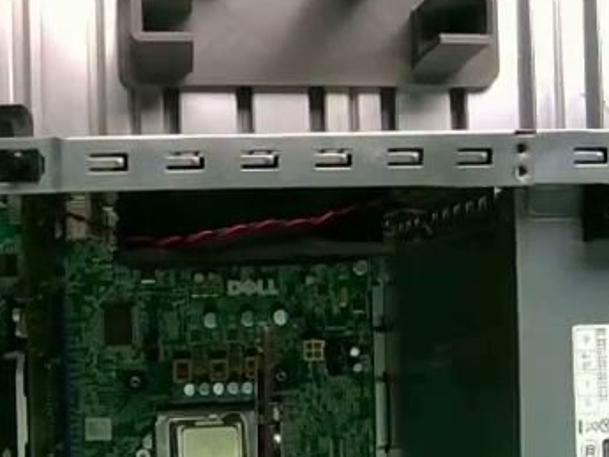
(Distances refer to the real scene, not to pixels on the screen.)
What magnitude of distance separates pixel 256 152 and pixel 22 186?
0.069 meters

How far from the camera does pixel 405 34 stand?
0.398 m

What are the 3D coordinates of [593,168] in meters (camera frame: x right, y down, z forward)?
(0.089, -0.018, 0.229)

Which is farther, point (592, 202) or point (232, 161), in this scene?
point (592, 202)

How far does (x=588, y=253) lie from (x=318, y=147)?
0.325ft

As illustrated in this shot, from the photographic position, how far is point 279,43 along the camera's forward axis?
38.5cm

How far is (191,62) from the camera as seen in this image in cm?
36.1

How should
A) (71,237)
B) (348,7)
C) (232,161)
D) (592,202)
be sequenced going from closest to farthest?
(232,161)
(592,202)
(71,237)
(348,7)

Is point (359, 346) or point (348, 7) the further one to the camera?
point (348, 7)

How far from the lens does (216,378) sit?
347mm

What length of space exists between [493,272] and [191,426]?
0.565 ft

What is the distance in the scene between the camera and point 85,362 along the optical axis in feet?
1.122

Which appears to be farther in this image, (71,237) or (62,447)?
(71,237)

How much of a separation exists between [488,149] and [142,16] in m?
0.207

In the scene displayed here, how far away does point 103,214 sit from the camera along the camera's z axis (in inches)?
13.70

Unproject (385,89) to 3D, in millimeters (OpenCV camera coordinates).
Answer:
(43, -75, 398)

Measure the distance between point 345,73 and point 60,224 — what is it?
0.171m

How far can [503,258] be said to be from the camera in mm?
245

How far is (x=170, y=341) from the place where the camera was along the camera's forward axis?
0.351m

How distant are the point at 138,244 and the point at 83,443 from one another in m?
0.172

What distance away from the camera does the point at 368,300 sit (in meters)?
0.372

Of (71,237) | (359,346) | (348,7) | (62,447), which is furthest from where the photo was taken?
(348,7)

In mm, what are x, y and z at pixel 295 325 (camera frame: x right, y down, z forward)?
(-5, 51, 363)
